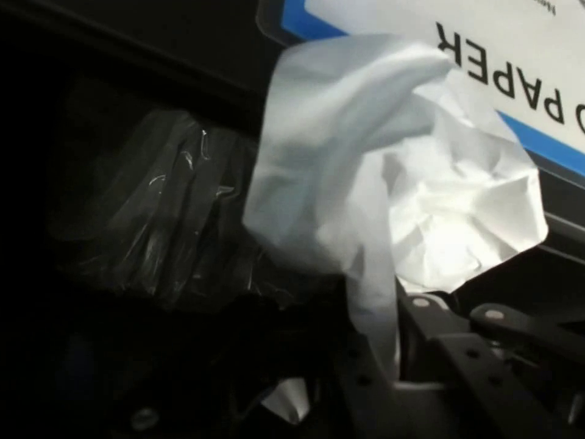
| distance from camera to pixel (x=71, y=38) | 10.6 centimeters |
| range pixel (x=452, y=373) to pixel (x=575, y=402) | 3.7 centimeters |
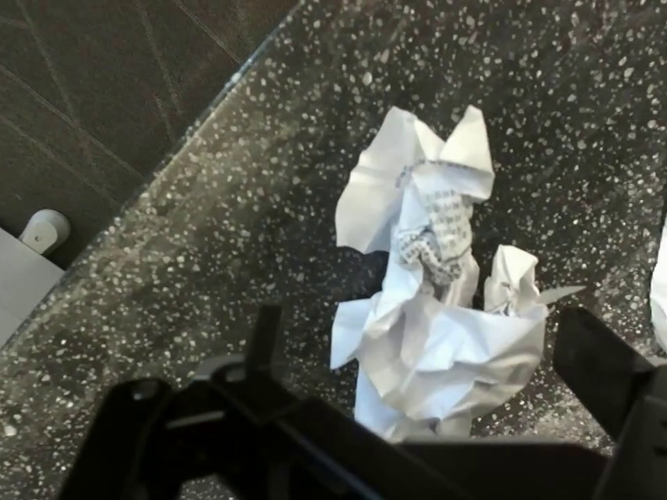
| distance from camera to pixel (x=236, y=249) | 19.3 centimeters |
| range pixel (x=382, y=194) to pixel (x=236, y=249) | 6.0 centimeters |
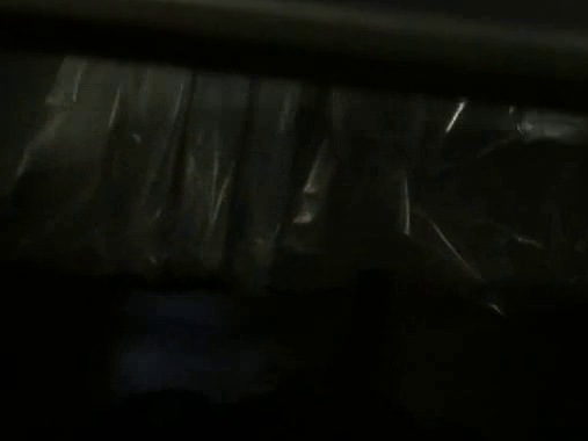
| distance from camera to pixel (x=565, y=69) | 7.8 centimeters |
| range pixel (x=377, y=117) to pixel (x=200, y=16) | 38.8 centimeters |
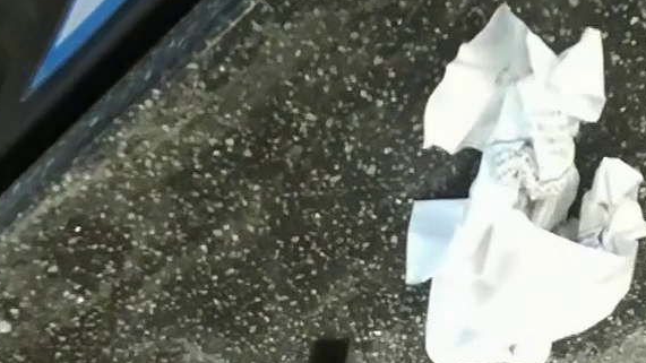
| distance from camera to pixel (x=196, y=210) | 28.2 centimeters |
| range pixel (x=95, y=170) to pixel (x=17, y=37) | 95.5 centimeters |
